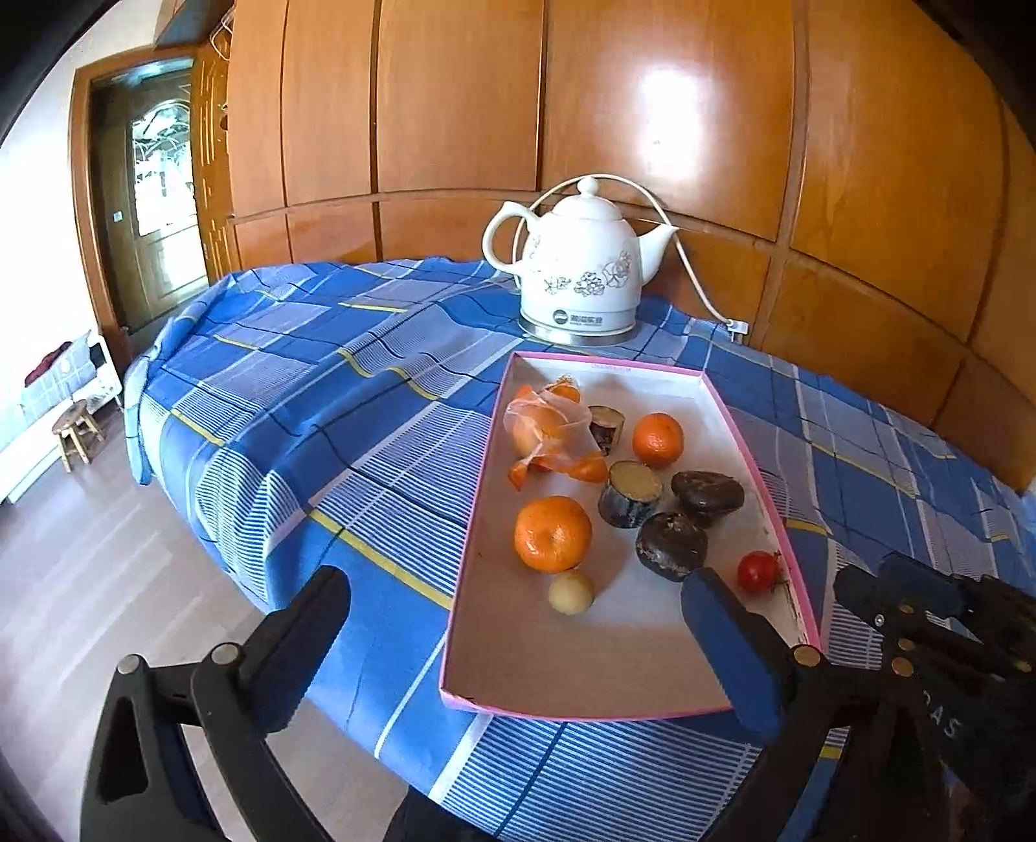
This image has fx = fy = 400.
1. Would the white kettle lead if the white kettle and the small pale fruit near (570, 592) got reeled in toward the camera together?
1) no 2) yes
1)
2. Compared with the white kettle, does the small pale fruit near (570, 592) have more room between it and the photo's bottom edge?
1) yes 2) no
2)
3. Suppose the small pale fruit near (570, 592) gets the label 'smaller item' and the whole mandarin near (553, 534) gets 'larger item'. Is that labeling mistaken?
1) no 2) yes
1)
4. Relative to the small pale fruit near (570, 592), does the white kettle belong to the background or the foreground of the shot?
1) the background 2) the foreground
1)
